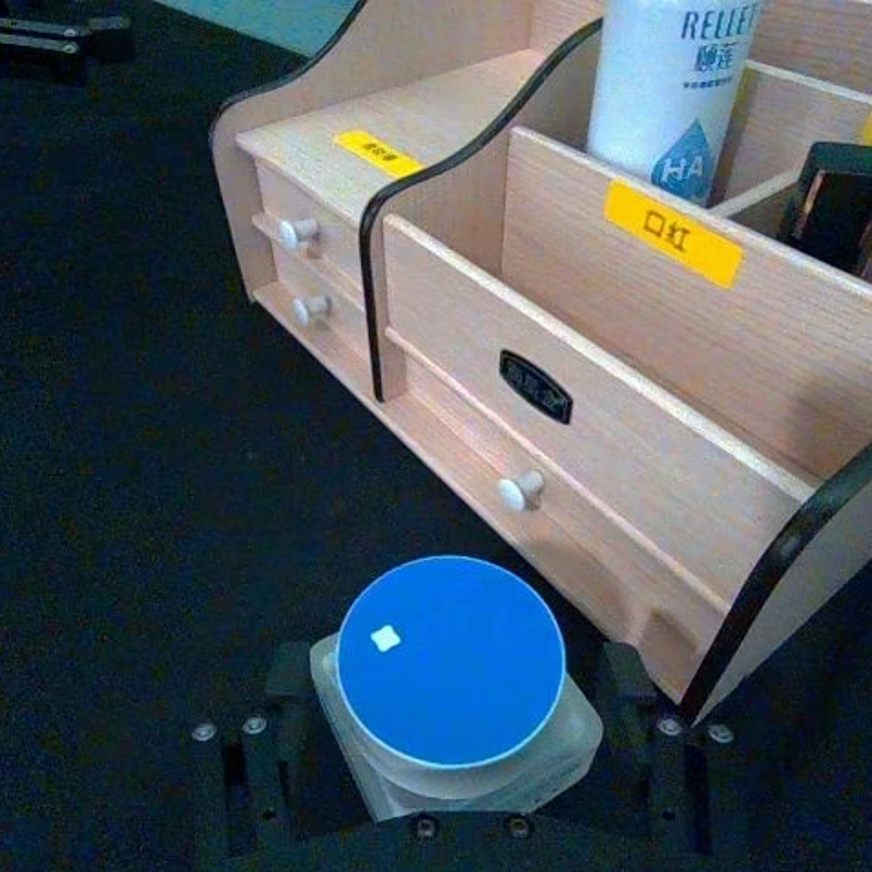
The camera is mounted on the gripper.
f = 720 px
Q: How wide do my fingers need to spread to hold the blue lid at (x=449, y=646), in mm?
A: 51 mm.
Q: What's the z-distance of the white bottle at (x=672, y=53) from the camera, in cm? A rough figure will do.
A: 20 cm.
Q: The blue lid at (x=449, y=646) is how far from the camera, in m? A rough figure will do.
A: 0.16 m.
